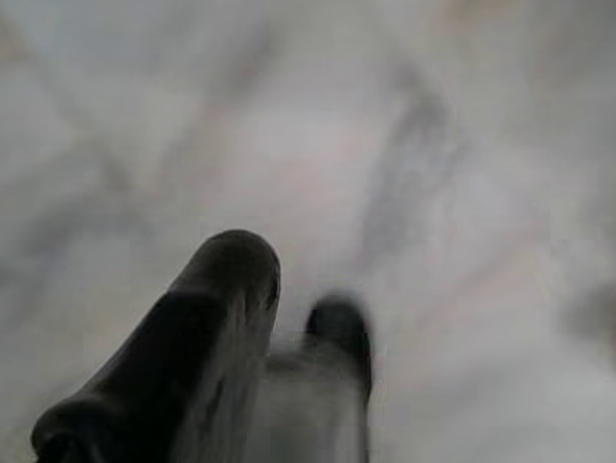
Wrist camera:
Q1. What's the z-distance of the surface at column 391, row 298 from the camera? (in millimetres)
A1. 604 millimetres.

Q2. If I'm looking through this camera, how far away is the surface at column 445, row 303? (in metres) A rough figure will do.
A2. 0.60 metres.

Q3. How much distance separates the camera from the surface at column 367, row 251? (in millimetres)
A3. 607 millimetres.

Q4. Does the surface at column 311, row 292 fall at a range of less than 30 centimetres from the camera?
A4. Nope.

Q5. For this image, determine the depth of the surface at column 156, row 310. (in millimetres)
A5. 75 millimetres.

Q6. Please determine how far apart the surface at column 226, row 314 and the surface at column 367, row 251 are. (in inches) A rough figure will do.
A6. 21 inches.

